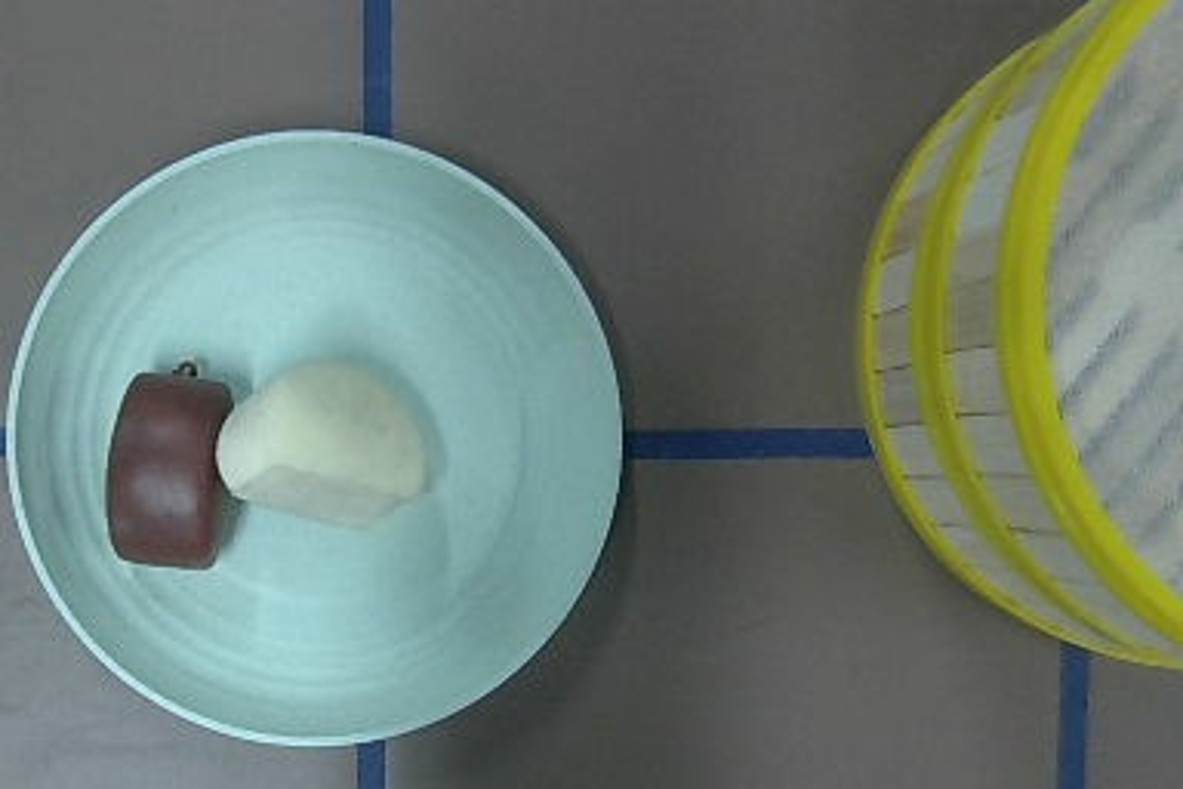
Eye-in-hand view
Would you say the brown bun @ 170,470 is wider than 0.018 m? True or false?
True.

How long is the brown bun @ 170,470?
0.063 m.

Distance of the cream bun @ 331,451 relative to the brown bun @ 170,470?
0.053 m.

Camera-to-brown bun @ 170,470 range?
0.449 m.

